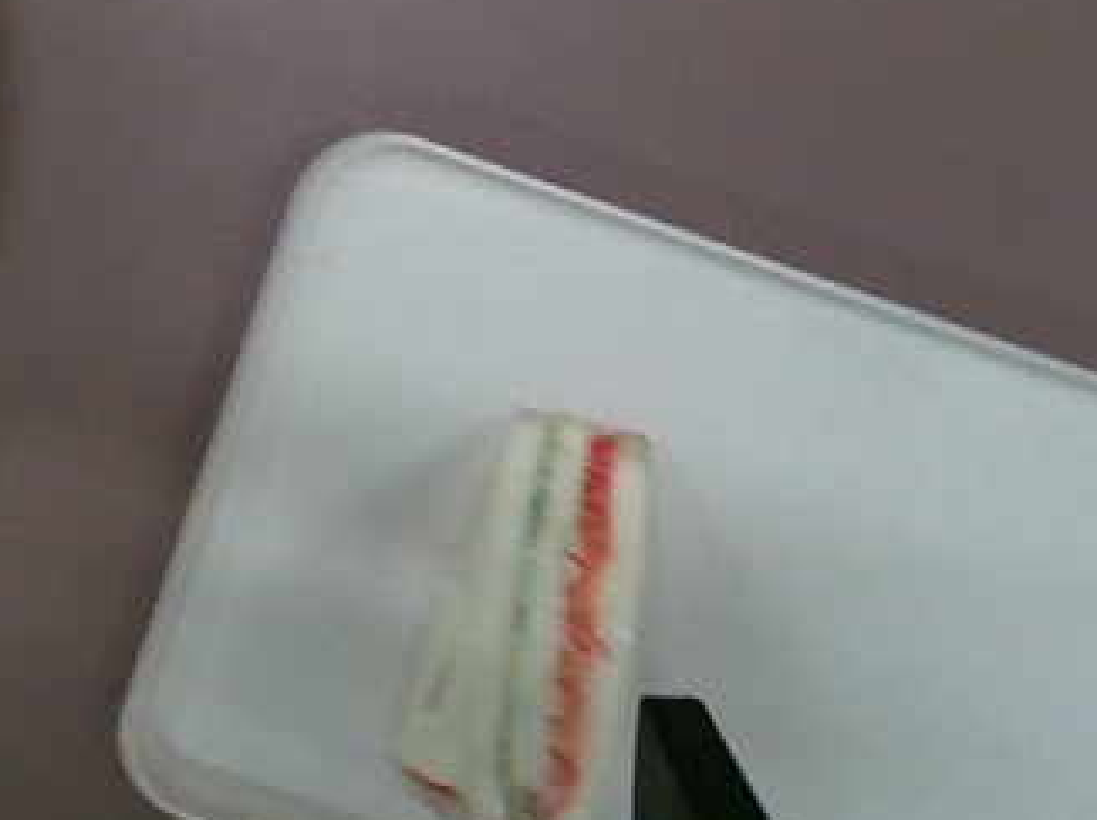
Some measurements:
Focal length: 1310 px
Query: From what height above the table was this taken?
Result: 466 millimeters
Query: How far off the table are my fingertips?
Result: 310 millimeters
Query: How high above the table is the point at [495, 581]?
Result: 20 millimeters
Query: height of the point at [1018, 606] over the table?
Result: 0 millimeters
